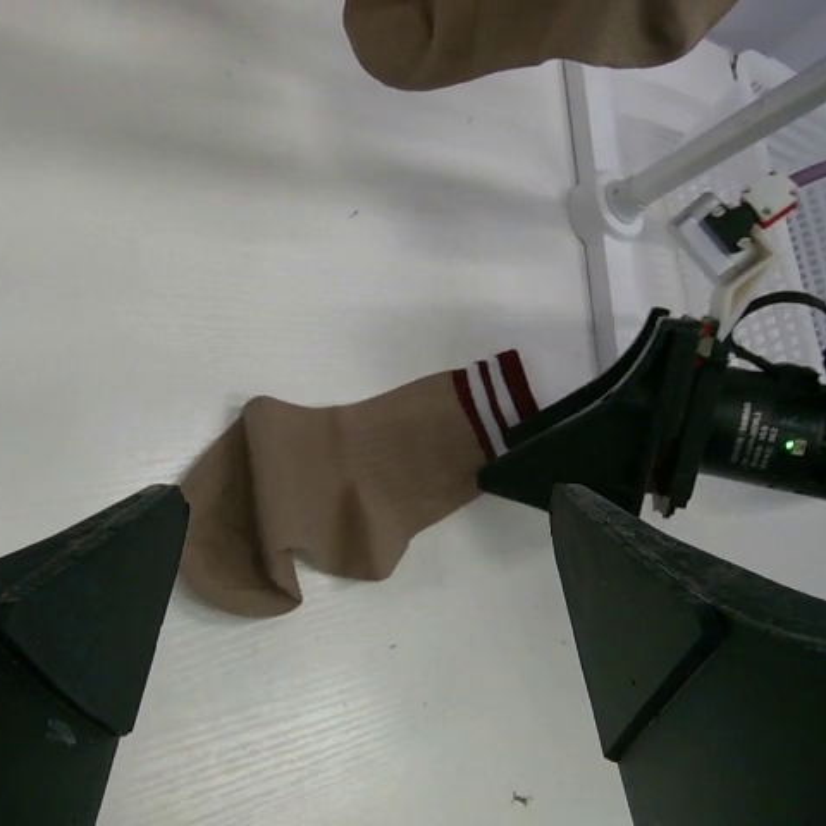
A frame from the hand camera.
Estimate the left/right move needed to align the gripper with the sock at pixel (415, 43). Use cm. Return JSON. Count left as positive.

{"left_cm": -1.8}

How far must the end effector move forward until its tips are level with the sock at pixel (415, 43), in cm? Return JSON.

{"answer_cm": 24.5}

